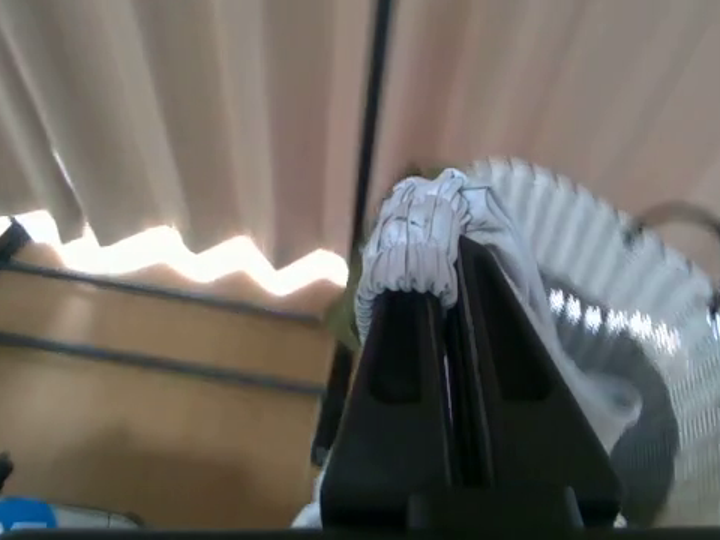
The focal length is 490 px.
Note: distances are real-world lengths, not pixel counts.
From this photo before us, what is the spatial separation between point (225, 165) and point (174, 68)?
196 millimetres

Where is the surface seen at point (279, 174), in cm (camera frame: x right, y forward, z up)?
(-14.3, 90.4, 17.3)

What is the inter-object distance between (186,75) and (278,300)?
1.395 ft

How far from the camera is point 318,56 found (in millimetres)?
740

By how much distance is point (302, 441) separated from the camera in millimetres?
802

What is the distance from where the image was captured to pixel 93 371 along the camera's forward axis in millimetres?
851

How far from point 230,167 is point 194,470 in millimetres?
519

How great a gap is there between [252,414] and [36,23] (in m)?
0.657

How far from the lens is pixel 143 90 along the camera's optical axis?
31.31 inches

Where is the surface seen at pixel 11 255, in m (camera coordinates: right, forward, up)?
(-0.660, 0.980, 0.027)

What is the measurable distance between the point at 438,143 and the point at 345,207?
0.745 feet

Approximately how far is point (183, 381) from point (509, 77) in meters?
0.743

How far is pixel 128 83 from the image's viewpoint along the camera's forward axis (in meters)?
0.796

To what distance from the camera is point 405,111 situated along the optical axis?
0.814m

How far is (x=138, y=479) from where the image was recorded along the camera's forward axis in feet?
2.484

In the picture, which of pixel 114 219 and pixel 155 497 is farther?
pixel 114 219

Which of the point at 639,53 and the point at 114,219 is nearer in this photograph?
the point at 639,53

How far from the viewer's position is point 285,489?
759 mm

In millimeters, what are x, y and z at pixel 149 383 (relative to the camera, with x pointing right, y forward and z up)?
(-351, 847, -190)

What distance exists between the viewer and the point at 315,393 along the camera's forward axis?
0.853 metres
